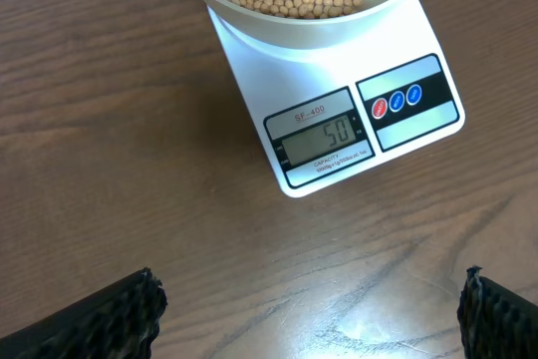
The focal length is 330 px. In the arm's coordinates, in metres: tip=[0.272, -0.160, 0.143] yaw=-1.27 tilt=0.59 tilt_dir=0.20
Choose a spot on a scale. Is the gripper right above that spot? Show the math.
Scale: pixel (353, 101)
Spot straight below the gripper: (298, 250)
Offset right in the picture ~ 0.037 m
Offset up in the picture ~ 0.109 m
Picture right, in the arm's axes = (cos(yaw), sin(yaw)) = (cos(-1.27), sin(-1.27)) = (0.296, -0.955)
Picture up, in the arm's axes = (-sin(yaw), cos(yaw)) = (0.955, 0.296)
Move = offset right * picture right + offset up * picture up = 0.037 * (0.296, -0.955) + 0.109 * (0.955, 0.296) = (0.115, -0.003) m
New position = tip + move = (0.272, -0.160) + (0.115, -0.003) = (0.387, -0.163) m
Length of the move = sqrt(0.115**2 + (-0.003)**2) = 0.115 m
Lined up (within 0.02 m)? 0.115 >= 0.02, so no
